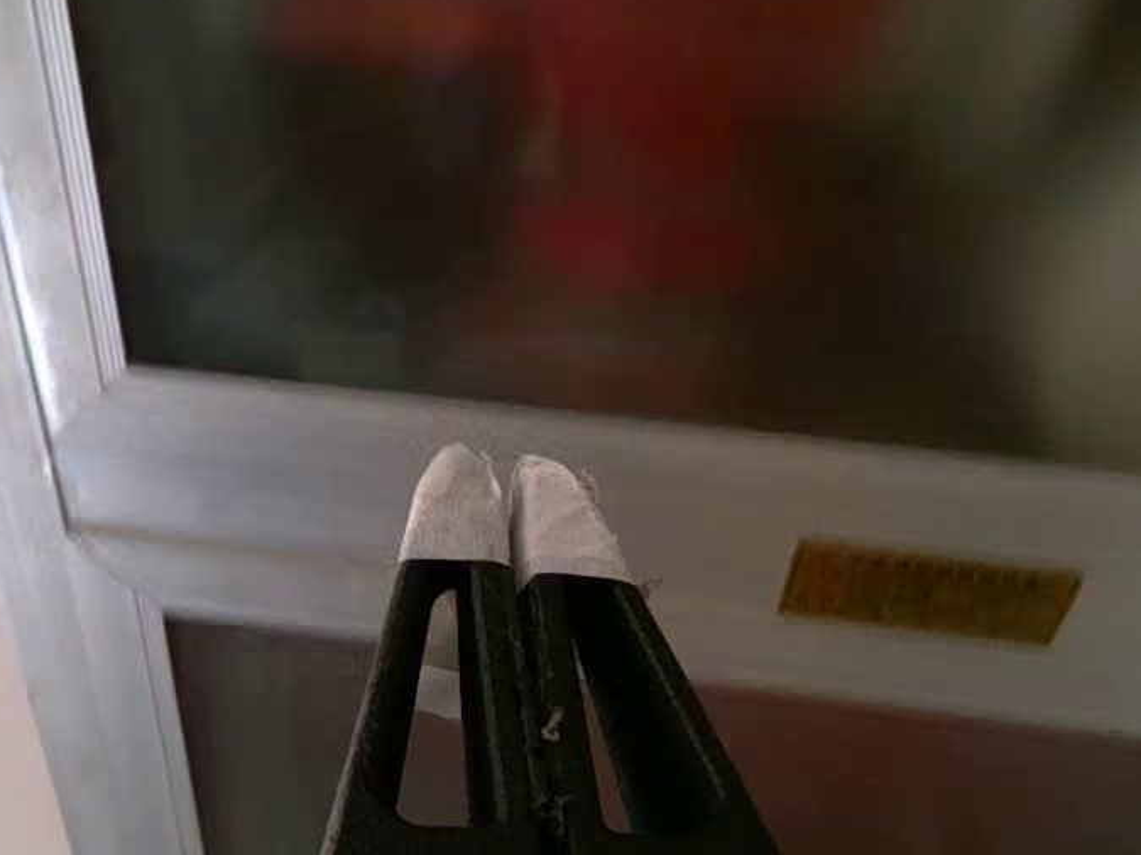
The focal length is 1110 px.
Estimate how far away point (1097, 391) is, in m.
0.310
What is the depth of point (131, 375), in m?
0.370
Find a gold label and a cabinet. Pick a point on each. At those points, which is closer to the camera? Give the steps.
Gold label: at (930, 592), depth ≈ 35.6 cm
Cabinet: at (36, 426), depth ≈ 39.3 cm
Depths: 35.6 < 39.3
Answer: gold label
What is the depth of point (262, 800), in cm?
49.6
